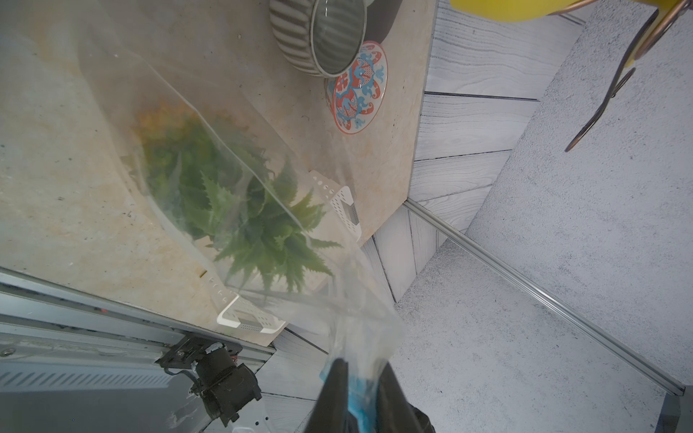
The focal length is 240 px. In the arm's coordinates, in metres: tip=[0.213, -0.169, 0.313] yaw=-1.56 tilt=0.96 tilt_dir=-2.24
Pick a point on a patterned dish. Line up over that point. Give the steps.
Patterned dish: pixel (359, 84)
Going straight down, the gripper lands at: (89, 82)
Gap right in the picture ≈ 0.283 m
Gap up in the picture ≈ -0.098 m
Picture right, in the arm's axes = (cos(yaw), sin(yaw)) = (cos(-1.56), sin(-1.56)) = (0.011, -1.000)
Picture up, in the arm's axes = (-sin(yaw), cos(yaw)) = (1.000, 0.011)
Move = gap right · picture right + gap up · picture up = 0.283 · (0.011, -1.000) + (-0.098) · (1.000, 0.011) = (-0.095, -0.284) m
Goal = tip + move = (0.213, -0.169) + (-0.095, -0.284) = (0.118, -0.453) m
Distance to move = √((-0.095)² + (-0.284)²) = 0.299 m
Lined up before moving (within 0.02 m)? 0.299 ≥ 0.02, so no
